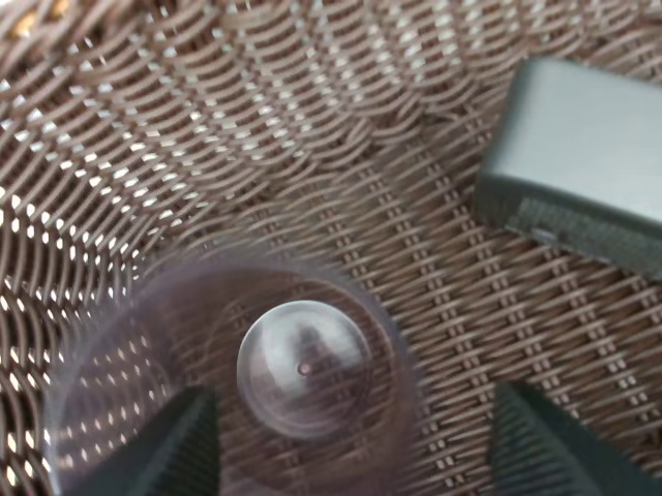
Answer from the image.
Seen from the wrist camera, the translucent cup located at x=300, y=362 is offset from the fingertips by 15 mm left.
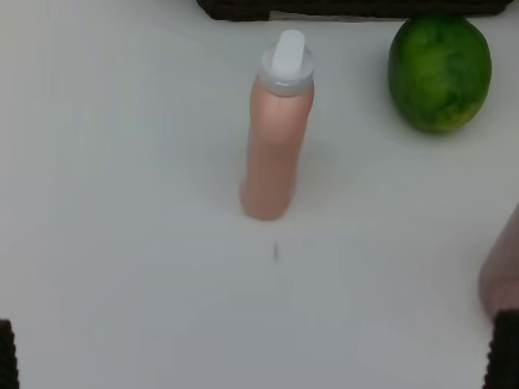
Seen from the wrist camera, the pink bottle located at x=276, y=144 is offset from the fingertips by 21 mm right.
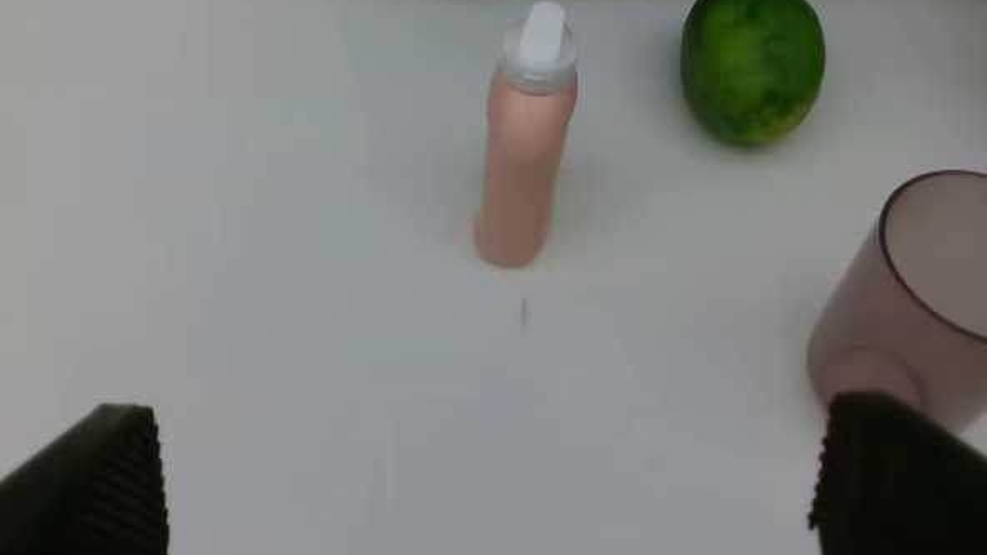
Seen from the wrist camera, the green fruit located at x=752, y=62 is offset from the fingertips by 125 mm right.
